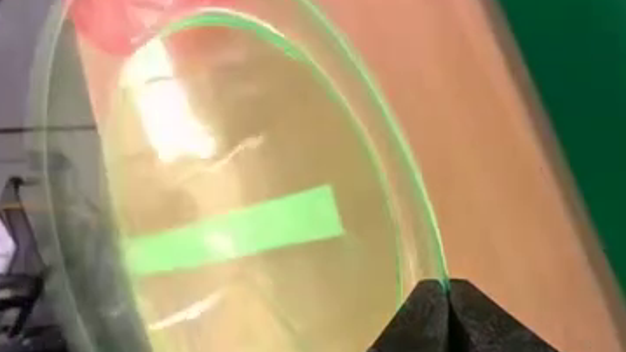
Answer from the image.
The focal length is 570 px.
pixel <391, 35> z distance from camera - 0.154 m
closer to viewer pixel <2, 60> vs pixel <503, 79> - Pixel <503, 79>
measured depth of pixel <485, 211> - 0.133 m
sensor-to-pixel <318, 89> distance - 0.171 m
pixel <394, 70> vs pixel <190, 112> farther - Pixel <190, 112>
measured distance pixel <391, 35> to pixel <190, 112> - 0.078 m
